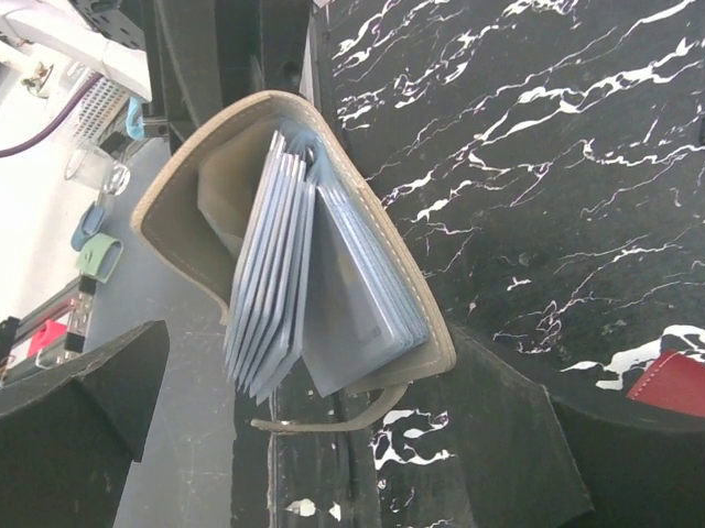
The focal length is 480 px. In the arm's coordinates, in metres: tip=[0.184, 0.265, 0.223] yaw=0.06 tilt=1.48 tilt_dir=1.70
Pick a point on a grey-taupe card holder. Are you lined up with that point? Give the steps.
Grey-taupe card holder: pixel (206, 180)
Where the gripper would land if it went straight down: (299, 329)
Error right in the picture ≈ -0.003 m
Error up in the picture ≈ 0.036 m
Picture right, in the arm's axes = (cos(yaw), sin(yaw)) = (cos(0.06), sin(0.06)) = (0.998, 0.060)
Picture up, in the arm's axes = (-sin(yaw), cos(yaw)) = (-0.060, 0.998)
Move = error right × picture right + error up × picture up = -0.003 × (0.998, 0.060) + 0.036 × (-0.060, 0.998) = (-0.005, 0.036) m
New position = tip + move = (0.184, 0.265) + (-0.005, 0.036) = (0.179, 0.301) m
Distance to move = √((-0.005)² + 0.036²) = 0.036 m
Lined up (within 0.02 m)? 0.036 ≥ 0.02, so no
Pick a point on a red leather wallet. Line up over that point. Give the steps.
Red leather wallet: pixel (680, 385)
Where the gripper would land if it went straight down: (299, 329)
Error right in the picture ≈ 0.088 m
Error up in the picture ≈ 0.007 m (measured parallel to the ground, though from here the point appears below the landing spot)
Picture right, in the arm's axes = (cos(yaw), sin(yaw)) = (cos(0.06), sin(0.06)) = (0.998, 0.060)
Picture up, in the arm's axes = (-sin(yaw), cos(yaw)) = (-0.060, 0.998)
Move = error right × picture right + error up × picture up = 0.088 × (0.998, 0.060) + 0.007 × (-0.060, 0.998) = (0.087, 0.012) m
New position = tip + move = (0.184, 0.265) + (0.087, 0.012) = (0.271, 0.277) m
Distance to move = √(0.087² + 0.012²) = 0.088 m
Lined up before the move (within 0.02 m)? 0.088 ≥ 0.02, so no
